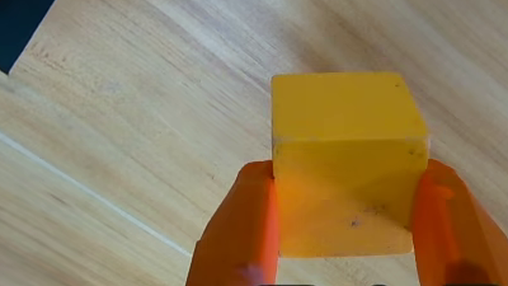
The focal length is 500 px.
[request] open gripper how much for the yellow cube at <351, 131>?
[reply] 4.0 cm
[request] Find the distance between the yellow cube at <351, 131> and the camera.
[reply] 12.9 cm
